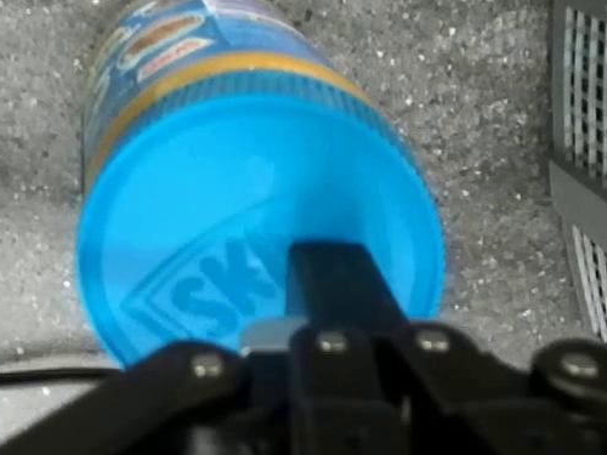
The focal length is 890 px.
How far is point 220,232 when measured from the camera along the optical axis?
169 mm

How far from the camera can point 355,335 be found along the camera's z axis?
0.132m

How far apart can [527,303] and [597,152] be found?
7.9 centimetres

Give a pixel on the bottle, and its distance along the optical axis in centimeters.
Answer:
(170, 40), 20.8 centimeters

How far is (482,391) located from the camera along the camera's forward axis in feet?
0.394

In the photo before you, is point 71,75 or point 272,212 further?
point 71,75

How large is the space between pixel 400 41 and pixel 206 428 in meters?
0.208

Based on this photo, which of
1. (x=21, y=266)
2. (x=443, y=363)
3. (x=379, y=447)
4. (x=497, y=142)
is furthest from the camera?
(x=497, y=142)

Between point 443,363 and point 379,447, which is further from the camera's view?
point 443,363

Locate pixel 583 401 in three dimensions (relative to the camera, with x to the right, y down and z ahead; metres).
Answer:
(0.035, 0.022, 0.122)

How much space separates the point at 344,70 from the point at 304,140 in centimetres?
14.1

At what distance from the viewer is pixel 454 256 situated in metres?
0.342

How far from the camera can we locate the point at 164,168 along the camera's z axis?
162 millimetres

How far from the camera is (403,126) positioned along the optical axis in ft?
1.030

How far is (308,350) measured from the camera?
12.7 centimetres

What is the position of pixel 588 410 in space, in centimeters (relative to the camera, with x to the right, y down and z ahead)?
(3.6, 2.3, 12.1)

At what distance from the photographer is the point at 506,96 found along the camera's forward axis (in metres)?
0.318

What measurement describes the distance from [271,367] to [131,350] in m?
0.054
